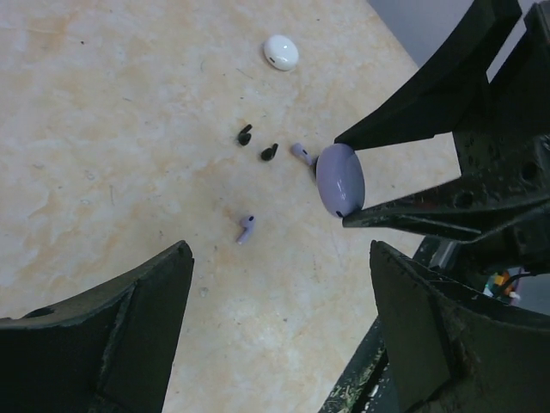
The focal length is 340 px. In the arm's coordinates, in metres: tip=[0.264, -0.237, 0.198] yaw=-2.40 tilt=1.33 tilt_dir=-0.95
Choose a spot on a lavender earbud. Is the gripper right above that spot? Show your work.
Lavender earbud: at (247, 223)
Where the gripper would land: (193, 306)
Offset right in the image ≈ 0.043 m
Offset up in the image ≈ 0.084 m
Image right, in the arm's axes = (cos(yaw), sin(yaw)) = (cos(-2.40), sin(-2.40)) = (-0.737, -0.675)
Image up, in the arm's axes = (-sin(yaw), cos(yaw)) = (0.675, -0.737)
Move = offset right × image right + offset up × image up = 0.043 × (-0.737, -0.675) + 0.084 × (0.675, -0.737) = (0.025, -0.091) m
Target = tip + move = (0.264, -0.237) + (0.025, -0.091) = (0.289, -0.328) m
Distance to move = √(0.025² + (-0.091)²) = 0.094 m
Lined up (within 0.02 m)? 0.094 ≥ 0.02, so no
